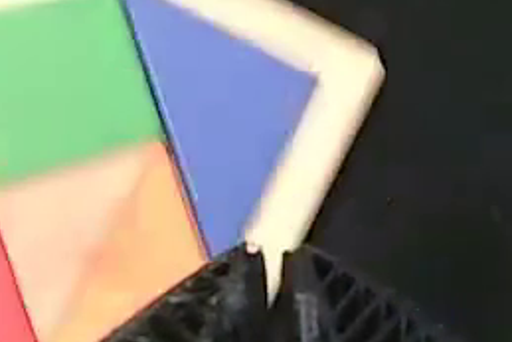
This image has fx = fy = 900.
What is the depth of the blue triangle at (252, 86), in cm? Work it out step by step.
True size ≈ 3.1 cm
Opposite edges: (162, 118), (301, 70)
Size in the image = √((301 - 162)² + (118 - 70)²) = 147 px
Depth = focal length × true size / size in the image = 900 × 3.1 / 147 = 19.0 cm
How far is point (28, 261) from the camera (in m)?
0.18
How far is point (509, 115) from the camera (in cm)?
21.0
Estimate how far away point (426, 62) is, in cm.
20.6
